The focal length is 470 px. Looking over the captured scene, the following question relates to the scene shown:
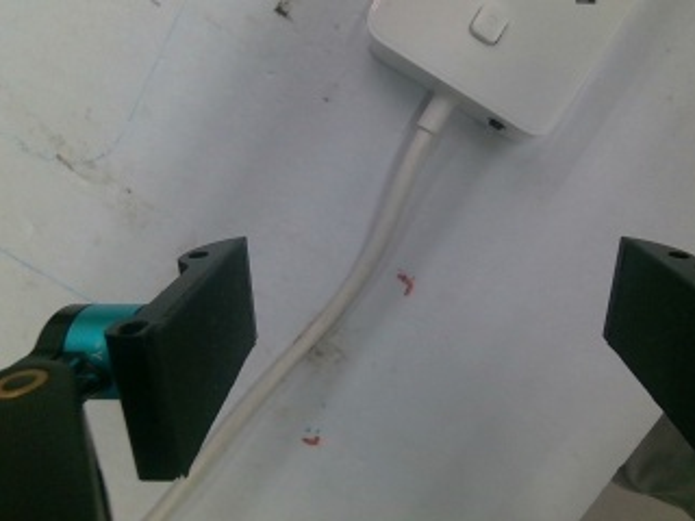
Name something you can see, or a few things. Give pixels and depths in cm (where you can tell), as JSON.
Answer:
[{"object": "cord", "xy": [357, 278]}, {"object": "push button", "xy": [489, 22], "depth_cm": 17.5}]

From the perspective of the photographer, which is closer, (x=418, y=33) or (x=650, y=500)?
(x=418, y=33)

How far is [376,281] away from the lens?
228mm

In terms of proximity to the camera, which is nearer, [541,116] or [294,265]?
[541,116]

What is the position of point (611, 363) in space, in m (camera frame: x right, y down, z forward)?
(0.130, 0.051, 0.221)

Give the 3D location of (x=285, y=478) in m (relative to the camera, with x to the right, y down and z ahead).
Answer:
(-0.032, 0.115, 0.252)

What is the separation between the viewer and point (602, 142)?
0.20 metres

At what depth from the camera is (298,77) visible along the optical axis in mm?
217

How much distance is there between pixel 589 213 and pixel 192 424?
19.6cm

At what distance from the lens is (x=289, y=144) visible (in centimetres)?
22.2

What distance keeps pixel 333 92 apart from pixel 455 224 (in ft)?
0.27

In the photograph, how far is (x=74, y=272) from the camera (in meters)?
0.25

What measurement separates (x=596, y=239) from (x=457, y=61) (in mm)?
105

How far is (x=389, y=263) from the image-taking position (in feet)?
0.74

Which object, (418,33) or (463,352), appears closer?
(418,33)

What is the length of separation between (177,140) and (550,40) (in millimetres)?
169

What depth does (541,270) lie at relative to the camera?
217 mm

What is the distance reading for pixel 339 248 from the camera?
0.23 metres
